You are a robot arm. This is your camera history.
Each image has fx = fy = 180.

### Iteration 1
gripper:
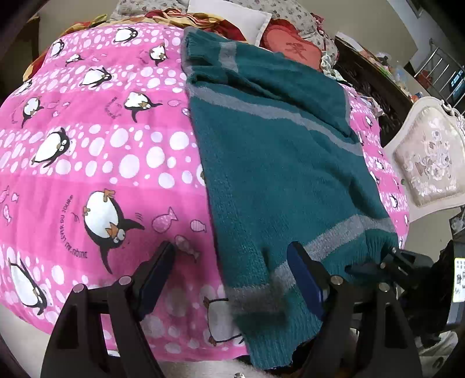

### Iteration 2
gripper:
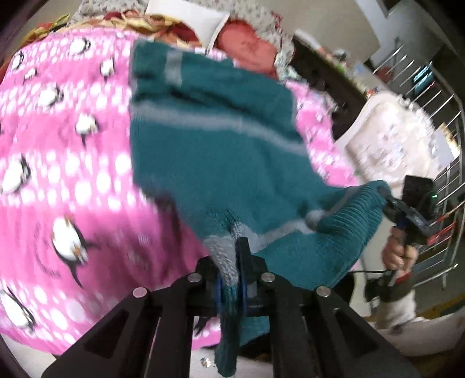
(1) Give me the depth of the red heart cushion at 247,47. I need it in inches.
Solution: 26.7 inches
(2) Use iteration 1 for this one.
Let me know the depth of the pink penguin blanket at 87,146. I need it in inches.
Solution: 4.9 inches
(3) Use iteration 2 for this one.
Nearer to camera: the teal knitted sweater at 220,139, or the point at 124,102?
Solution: the point at 124,102
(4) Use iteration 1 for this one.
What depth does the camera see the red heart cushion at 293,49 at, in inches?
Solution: 24.9 inches
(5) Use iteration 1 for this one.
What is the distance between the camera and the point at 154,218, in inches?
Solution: 4.9 inches
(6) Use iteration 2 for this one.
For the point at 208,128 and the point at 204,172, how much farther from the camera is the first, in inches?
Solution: 1.6 inches
